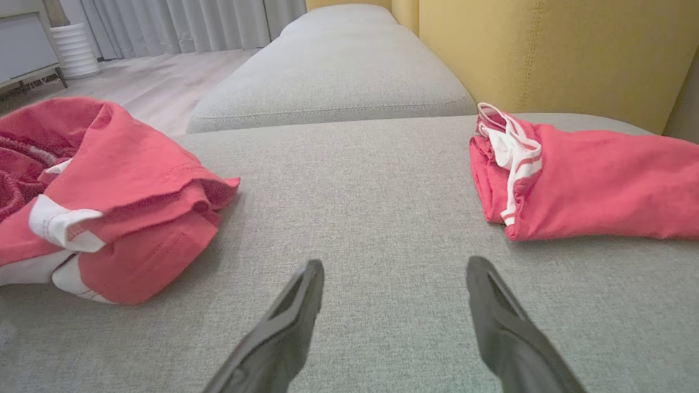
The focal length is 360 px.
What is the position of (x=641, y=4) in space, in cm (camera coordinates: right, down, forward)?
(42.8, -28.6, 49.9)

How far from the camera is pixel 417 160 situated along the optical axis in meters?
0.331

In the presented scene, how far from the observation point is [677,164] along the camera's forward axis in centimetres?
25.6

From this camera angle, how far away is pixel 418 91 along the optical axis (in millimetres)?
689

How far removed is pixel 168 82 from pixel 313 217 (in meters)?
2.825

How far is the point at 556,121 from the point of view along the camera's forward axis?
44.8 cm

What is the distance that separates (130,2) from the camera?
361.3 centimetres

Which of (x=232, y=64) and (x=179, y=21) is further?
(x=179, y=21)

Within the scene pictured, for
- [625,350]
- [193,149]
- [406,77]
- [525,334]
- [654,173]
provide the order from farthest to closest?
[406,77], [193,149], [654,173], [625,350], [525,334]

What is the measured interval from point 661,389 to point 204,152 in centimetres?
40.4

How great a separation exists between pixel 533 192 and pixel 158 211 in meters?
0.226

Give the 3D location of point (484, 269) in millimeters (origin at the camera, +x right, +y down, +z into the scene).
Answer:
(37, 20, 93)

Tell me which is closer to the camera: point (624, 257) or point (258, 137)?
point (624, 257)

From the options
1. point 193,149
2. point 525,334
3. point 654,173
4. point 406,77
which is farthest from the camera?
point 406,77

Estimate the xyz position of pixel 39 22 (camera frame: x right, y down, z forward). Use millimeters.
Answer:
(-2085, -1166, 2674)

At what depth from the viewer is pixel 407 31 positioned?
138.0cm

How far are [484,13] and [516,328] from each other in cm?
76.5

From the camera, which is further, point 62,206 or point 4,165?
point 4,165

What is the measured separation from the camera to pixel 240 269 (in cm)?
22.5

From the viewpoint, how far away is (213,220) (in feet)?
0.817

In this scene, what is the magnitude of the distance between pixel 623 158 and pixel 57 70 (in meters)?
3.589

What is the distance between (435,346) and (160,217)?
16.3cm

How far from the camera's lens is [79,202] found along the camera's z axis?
0.652 feet
